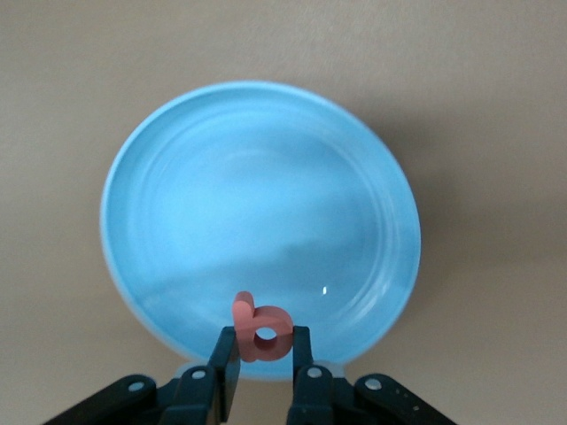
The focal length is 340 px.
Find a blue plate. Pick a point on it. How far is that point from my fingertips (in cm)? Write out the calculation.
Where the fingertips would meet: pixel (264, 346), depth ≈ 16.4 cm
Blue plate: pixel (251, 186), depth ≈ 21.6 cm
Forward = object depth − fingertip depth = 21.6 − 16.4 = 5.2 cm
Right of the fingertips ≈ -1.2 cm
Down from the fingertips ≈ -8.1 cm
Distance = √(forward² + right² + down²) = √(5.2² + (-1.2)² + (-8.1)²) = 9.7 cm
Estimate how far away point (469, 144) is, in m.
0.201
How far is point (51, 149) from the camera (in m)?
0.226
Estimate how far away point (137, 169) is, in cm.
20.7
